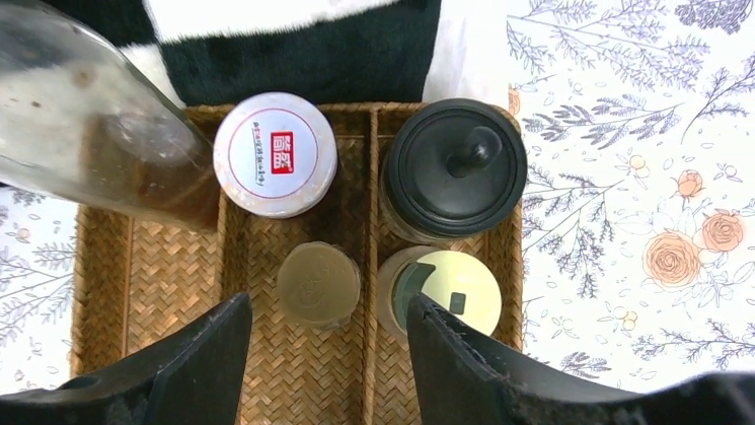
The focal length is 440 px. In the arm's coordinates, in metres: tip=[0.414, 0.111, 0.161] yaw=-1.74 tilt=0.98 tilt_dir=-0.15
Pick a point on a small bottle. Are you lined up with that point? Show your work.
Small bottle: at (317, 274)
Going straight down, the gripper lands at: (327, 302)
Gap right in the picture: about -0.004 m
Gap up in the picture: about 0.011 m
Picture right, in the arm's axes = (cos(yaw), sin(yaw)) = (cos(-1.74), sin(-1.74)) = (-0.168, -0.986)
Picture up, in the arm's axes = (-sin(yaw), cos(yaw)) = (0.986, -0.168)
Move = gap right * picture right + gap up * picture up = -0.004 * (-0.168, -0.986) + 0.011 * (0.986, -0.168) = (0.012, 0.002) m
Goal = tip + move = (0.414, 0.111) + (0.012, 0.002) = (0.426, 0.113) m
Distance to move = sqrt(0.012^2 + 0.002^2) = 0.012 m
Lined up (within 0.02 m)? 0.012 < 0.02, so yes
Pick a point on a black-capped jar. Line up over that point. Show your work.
Black-capped jar: at (455, 164)
Going straight down, the gripper lands at: (327, 302)
Gap right in the picture: about 0.051 m
Gap up in the picture: about 0.055 m
Picture right, in the arm's axes = (cos(yaw), sin(yaw)) = (cos(-1.74), sin(-1.74)) = (-0.168, -0.986)
Picture up, in the arm's axes = (-sin(yaw), cos(yaw)) = (0.986, -0.168)
Move = gap right * picture right + gap up * picture up = 0.051 * (-0.168, -0.986) + 0.055 * (0.986, -0.168) = (0.046, -0.060) m
Goal = tip + move = (0.414, 0.111) + (0.046, -0.060) = (0.460, 0.051) m
Distance to move = sqrt(0.046^2 + (-0.060)^2) = 0.076 m
Lined up to begin with (within 0.02 m)? 0.076 >= 0.02, so no
